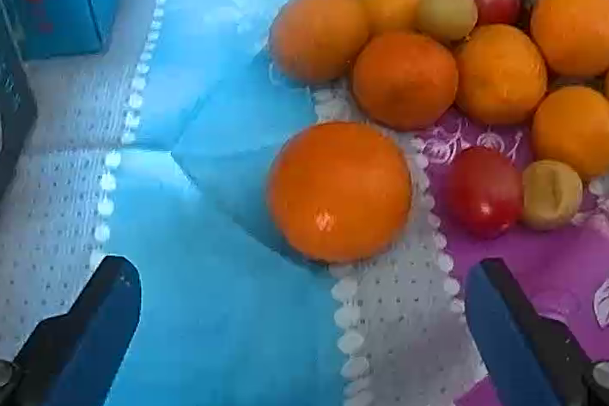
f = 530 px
**What depth would a depth sensor at the camera report for the large orange near (339, 178)? Reply in plain English.**
The large orange near (339, 178) lies at roughly 5.8 in from the camera.

**How wide does the hand have to open to take the large orange near (339, 178)? Reply in plain English.**
In reality, the large orange near (339, 178) is 1.7 in wide.

